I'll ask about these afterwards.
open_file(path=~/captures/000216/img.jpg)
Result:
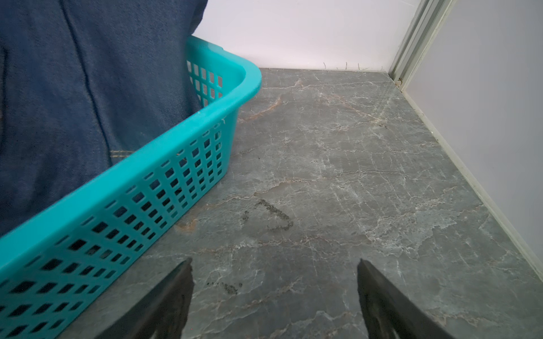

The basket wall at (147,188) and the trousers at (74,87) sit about 8.6 cm from each other.
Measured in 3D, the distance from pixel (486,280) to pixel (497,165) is 15.2 cm.
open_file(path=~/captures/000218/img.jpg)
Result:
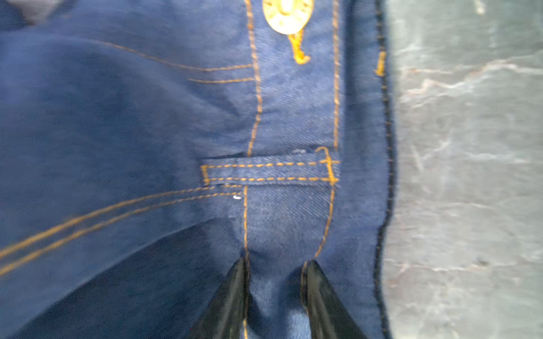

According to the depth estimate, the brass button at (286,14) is 8.4 cm from the camera.
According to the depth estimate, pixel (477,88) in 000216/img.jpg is 26.3 cm from the camera.
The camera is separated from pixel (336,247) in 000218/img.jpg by 8.6 cm.
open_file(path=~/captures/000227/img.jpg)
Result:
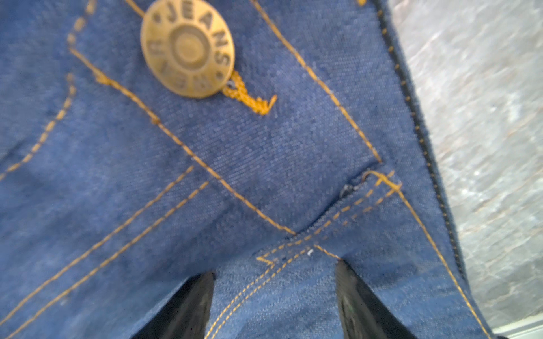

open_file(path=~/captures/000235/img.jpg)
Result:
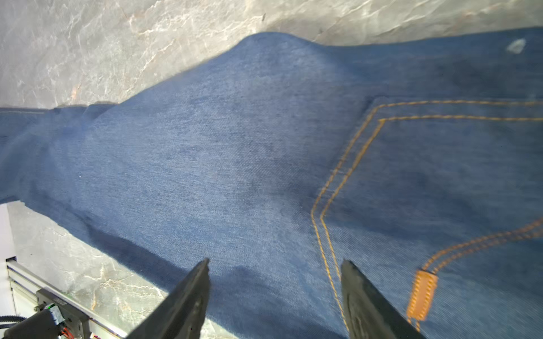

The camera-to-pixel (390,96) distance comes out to 10.5 cm.
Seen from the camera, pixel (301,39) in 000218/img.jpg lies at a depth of 8.3 cm.
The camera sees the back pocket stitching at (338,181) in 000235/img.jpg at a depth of 12.2 cm.
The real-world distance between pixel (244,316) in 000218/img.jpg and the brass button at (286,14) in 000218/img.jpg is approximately 13.5 cm.
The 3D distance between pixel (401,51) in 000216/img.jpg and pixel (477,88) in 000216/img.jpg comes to 16.0 cm.
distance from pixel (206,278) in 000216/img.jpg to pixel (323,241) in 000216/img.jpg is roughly 10.4 cm
